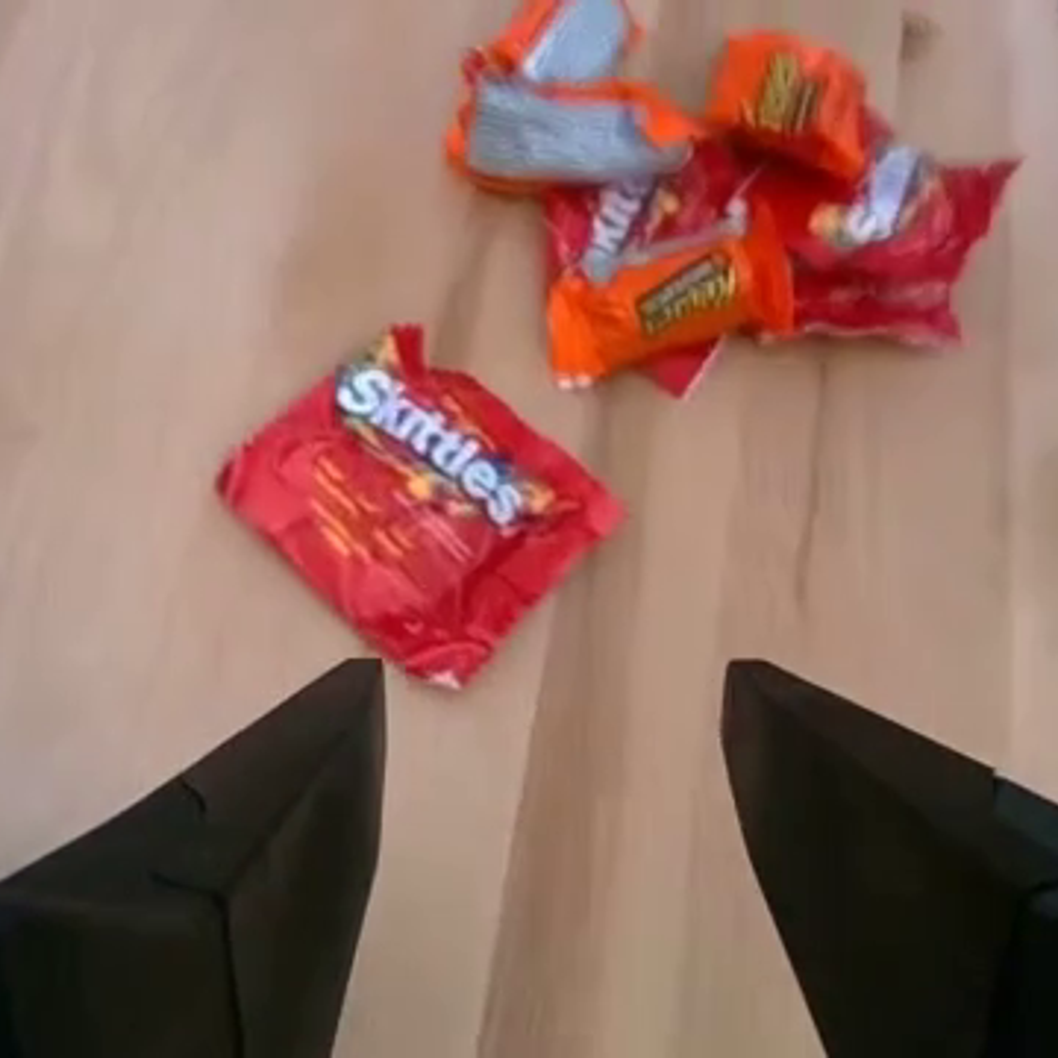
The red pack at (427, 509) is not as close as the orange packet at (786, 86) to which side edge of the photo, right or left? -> right
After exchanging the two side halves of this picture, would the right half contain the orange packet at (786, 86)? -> no
